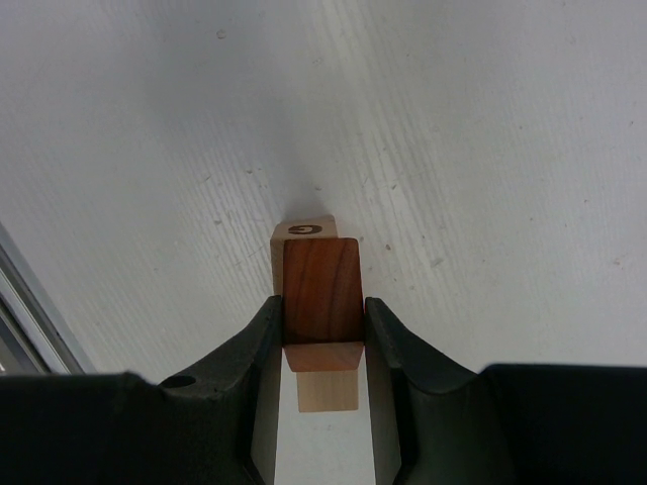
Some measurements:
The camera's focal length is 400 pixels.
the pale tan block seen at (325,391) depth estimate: 19 centimeters.
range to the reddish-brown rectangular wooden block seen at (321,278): 15 centimeters.
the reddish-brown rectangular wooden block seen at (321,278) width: 3 centimeters.
